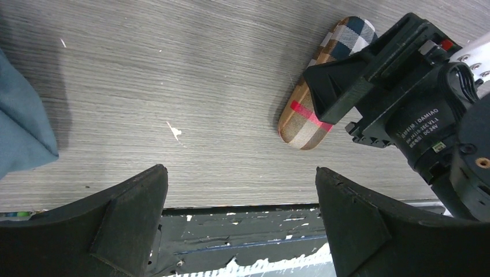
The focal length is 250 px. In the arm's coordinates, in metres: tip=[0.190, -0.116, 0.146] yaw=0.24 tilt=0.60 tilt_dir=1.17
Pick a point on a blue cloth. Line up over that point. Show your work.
Blue cloth: pixel (28, 141)
Going straight down, the gripper lands at: (193, 110)
Gap right in the image ≈ -0.134 m
Gap up in the image ≈ 0.001 m
Image right, in the arm's axes = (cos(yaw), sin(yaw)) = (cos(0.24), sin(0.24)) = (0.971, 0.238)
Image up, in the arm's axes = (-sin(yaw), cos(yaw)) = (-0.238, 0.971)
Move = gap right × image right + gap up × image up = -0.134 × (0.971, 0.238) + 0.001 × (-0.238, 0.971) = (-0.130, -0.031) m
New position = tip + move = (0.190, -0.116) + (-0.130, -0.031) = (0.060, -0.147) m
Distance to move = √((-0.130)² + (-0.031)²) = 0.134 m
Already lined up (within 0.02 m)? 0.134 ≥ 0.02, so no
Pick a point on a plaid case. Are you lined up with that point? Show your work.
Plaid case: pixel (351, 36)
Going straight down, the gripper lands at: (193, 110)
Gap right in the image ≈ 0.166 m
Gap up in the image ≈ 0.073 m
Image right, in the arm's axes = (cos(yaw), sin(yaw)) = (cos(0.24), sin(0.24)) = (0.971, 0.238)
Image up, in the arm's axes = (-sin(yaw), cos(yaw)) = (-0.238, 0.971)
Move = gap right × image right + gap up × image up = 0.166 × (0.971, 0.238) + 0.073 × (-0.238, 0.971) = (0.144, 0.110) m
New position = tip + move = (0.190, -0.116) + (0.144, 0.110) = (0.334, -0.006) m
Distance to move = √(0.144² + 0.110²) = 0.181 m
Lined up (within 0.02 m)? 0.181 ≥ 0.02, so no
